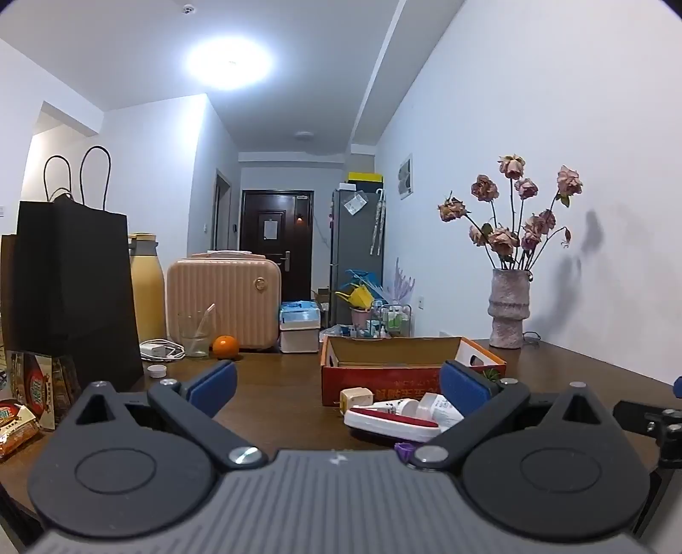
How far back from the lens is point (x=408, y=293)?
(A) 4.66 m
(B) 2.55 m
B
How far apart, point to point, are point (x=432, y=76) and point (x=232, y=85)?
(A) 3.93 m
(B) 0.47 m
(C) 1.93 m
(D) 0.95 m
C
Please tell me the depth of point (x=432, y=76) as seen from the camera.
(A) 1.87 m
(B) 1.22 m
A
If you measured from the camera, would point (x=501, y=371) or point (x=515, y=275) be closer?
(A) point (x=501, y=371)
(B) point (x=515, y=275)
A
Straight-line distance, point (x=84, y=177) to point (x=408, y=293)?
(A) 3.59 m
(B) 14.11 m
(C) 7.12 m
A
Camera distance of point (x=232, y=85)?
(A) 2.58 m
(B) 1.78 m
A
